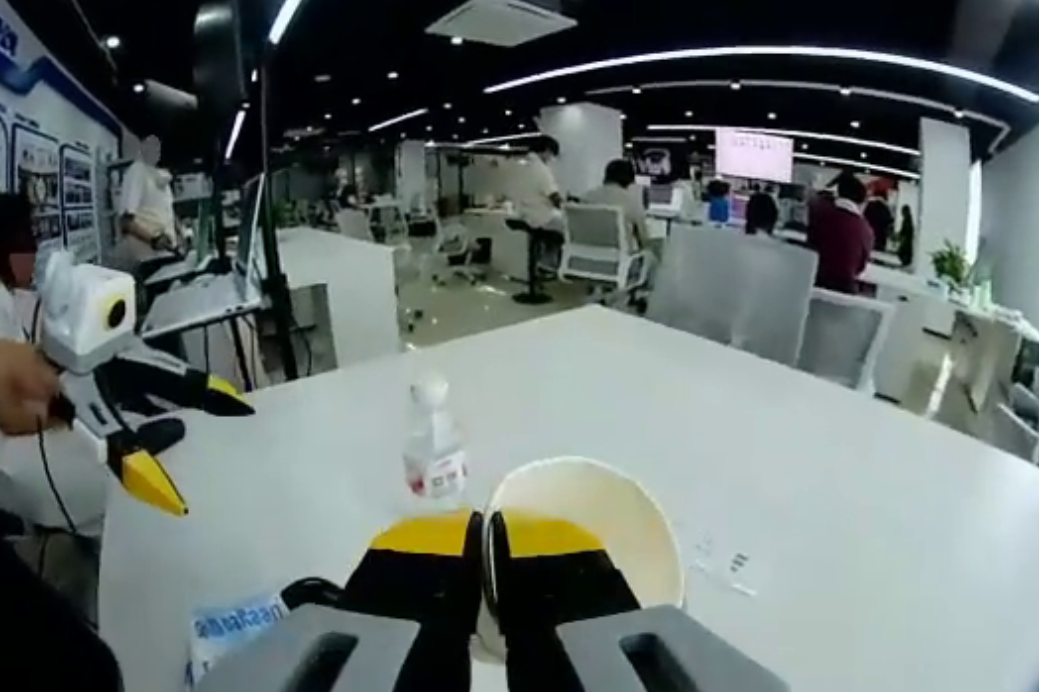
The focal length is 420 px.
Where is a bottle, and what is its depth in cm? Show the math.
Location: (435, 453)
Opposite edges: (407, 440), (461, 440)
Span in pixels = 461 − 407 = 54 px
Real span ≈ 4.9 cm
Distance = focal length × real span ÷ span in pixels = 420 × 4.9 ÷ 54 = 38.1 cm
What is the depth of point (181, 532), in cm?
36.5
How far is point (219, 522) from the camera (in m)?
0.39
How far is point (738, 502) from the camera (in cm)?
40.8
